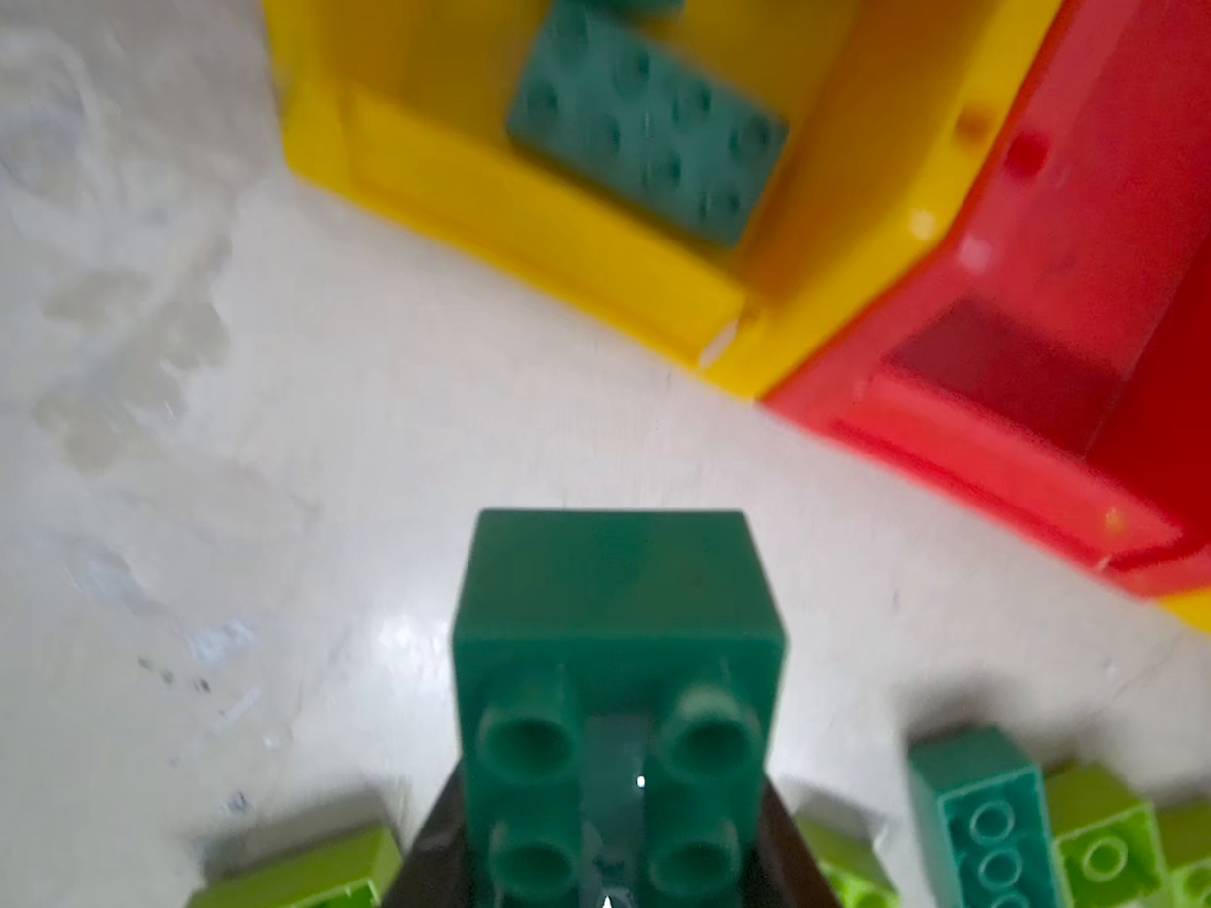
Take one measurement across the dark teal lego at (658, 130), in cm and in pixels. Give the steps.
Actual size ~ 6.2 cm
Opposite edges: (528, 62), (764, 186)
Size in pixels = sqrt((764 - 528)**2 + (186 - 62)**2) = 267 px
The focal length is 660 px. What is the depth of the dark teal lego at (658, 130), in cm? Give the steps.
Depth = focal length * actual size / size in pixels = 660 * 6.2 / 267 = 15.3 cm
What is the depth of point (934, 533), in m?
0.20
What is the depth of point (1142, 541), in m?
0.16
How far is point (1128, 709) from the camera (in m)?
0.22
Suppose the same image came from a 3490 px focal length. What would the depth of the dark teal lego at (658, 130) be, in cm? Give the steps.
Depth = focal length * actual size / size in pixels = 3490 * 6.2 / 267 = 81.0 cm
